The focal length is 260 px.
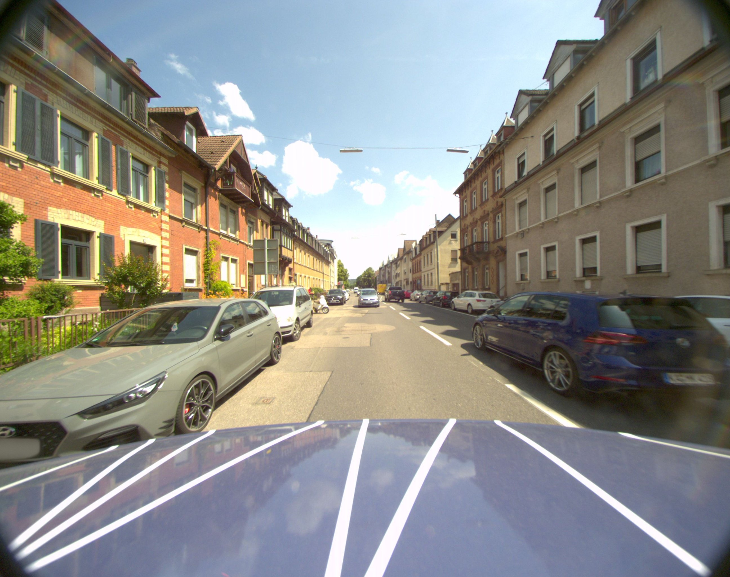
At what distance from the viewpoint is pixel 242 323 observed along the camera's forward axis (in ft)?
14.6

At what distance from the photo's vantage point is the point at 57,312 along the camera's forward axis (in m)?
6.41

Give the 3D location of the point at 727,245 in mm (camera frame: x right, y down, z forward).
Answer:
(10302, -1302, 7314)

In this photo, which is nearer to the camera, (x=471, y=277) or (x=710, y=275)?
(x=710, y=275)

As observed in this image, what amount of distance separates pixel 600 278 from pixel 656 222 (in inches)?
109

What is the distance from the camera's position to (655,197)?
8.86 m

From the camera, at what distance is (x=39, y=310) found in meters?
5.59

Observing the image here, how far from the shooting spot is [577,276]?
12.3 metres

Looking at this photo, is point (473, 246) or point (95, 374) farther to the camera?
point (473, 246)

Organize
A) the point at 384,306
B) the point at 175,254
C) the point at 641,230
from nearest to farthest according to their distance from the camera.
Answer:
1. the point at 641,230
2. the point at 175,254
3. the point at 384,306

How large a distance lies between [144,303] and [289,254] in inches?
708

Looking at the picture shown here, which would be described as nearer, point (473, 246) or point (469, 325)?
point (469, 325)

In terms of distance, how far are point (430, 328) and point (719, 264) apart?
8381 millimetres

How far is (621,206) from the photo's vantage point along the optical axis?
10.1 metres

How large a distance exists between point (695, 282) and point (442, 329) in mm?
7632

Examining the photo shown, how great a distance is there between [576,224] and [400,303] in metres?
16.8

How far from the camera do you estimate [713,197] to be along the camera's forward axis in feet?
24.2

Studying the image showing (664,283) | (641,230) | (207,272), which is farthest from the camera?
(207,272)

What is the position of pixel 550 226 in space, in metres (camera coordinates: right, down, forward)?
(10.02, -3.51, 13.96)

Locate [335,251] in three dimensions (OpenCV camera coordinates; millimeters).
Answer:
(-8818, -11470, 73957)

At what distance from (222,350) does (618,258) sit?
14.0 metres

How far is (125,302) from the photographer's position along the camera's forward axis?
282 inches

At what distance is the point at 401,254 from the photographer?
71.3 meters
